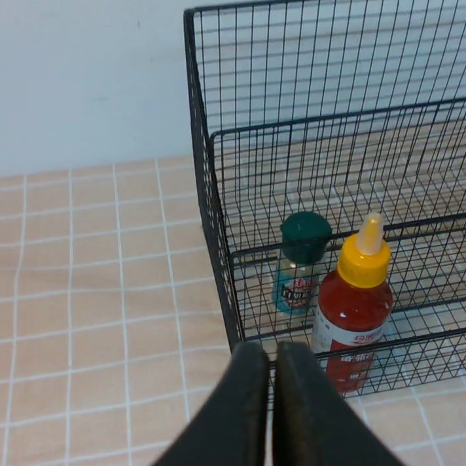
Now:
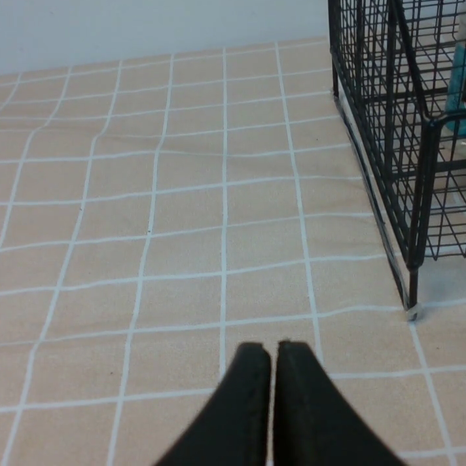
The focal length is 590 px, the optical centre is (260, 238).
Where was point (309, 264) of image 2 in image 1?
[187, 395]
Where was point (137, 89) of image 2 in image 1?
[43, 212]
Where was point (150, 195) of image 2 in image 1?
[67, 333]
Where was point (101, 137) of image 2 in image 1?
[20, 272]
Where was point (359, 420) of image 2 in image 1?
on the gripper
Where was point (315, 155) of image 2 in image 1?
[189, 288]
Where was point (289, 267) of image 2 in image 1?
[173, 397]
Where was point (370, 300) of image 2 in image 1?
hidden
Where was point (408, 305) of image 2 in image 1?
hidden
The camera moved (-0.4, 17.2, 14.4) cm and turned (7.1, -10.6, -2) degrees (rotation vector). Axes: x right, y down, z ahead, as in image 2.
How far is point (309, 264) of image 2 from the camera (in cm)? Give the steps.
Same point in image 1: (187, 395)
Lens distortion: small
With the camera's turn undone = (187, 395) rotated by (-7.1, 10.6, 2) degrees = (289, 474)
Parallax in y = 474 − 264 = 210 px
Pixels from centre = 474 − 238 = 236 px
Depth = (focal length × move down − pixels from centre × move ahead) / parallax = (590 × 17.2 − 236 × 14.4) / 210 = (10148 − 3398.4) / 210 = 6749.6 / 210 = 32.1 cm
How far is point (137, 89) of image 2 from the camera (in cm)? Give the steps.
Same point in image 1: (43, 212)
Lens distortion: small
With the camera's turn undone = (43, 212) rotated by (-7.1, 10.6, 2) degrees = (160, 280)
Parallax in y = 280 − 89 = 191 px
Pixels from centre = 280 − 238 = 42 px
Depth = (focal length × move down − pixels from centre × move ahead) / parallax = (590 × 17.2 − 42 × 14.4) / 191 = (10148 − 604.8) / 191 = 9543.2 / 191 = 50.0 cm
